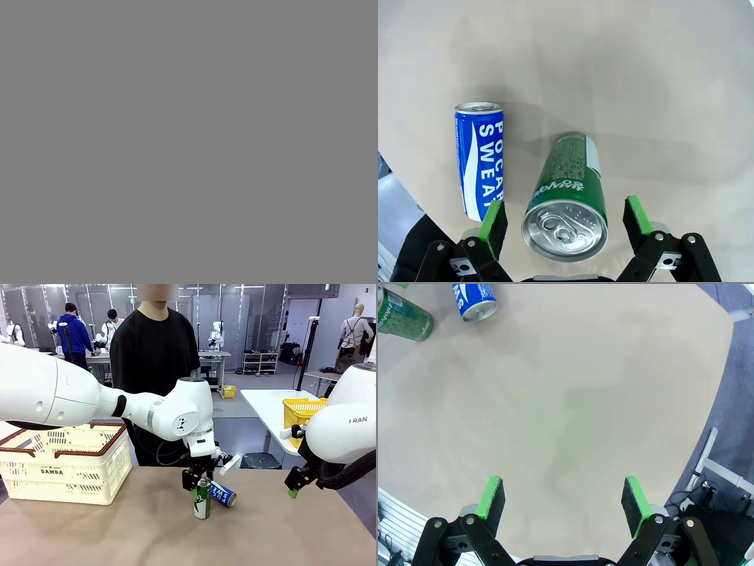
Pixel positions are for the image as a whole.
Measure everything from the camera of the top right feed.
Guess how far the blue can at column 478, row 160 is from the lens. 200 mm
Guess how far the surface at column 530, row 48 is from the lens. 203 mm
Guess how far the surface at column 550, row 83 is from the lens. 214 mm
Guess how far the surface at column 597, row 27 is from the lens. 191 mm
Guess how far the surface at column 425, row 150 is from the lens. 257 mm
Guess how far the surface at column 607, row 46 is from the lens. 196 mm
